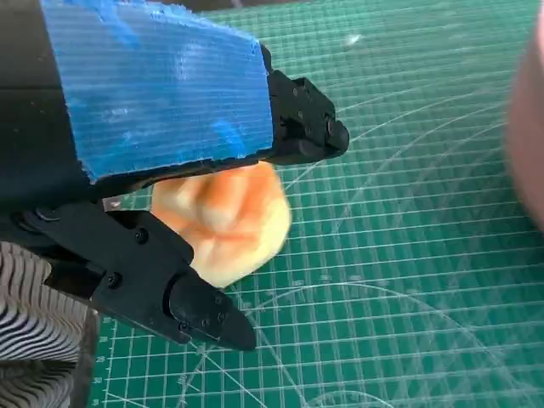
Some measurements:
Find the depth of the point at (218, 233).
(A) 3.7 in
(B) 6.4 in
(B)

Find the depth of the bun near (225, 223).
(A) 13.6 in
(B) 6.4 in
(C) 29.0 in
(B)

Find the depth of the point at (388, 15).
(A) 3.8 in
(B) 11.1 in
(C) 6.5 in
(B)

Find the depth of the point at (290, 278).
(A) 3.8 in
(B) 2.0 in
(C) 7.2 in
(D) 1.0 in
(C)

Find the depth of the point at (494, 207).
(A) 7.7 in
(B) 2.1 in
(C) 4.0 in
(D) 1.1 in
(A)

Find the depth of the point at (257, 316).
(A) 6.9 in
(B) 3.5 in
(A)

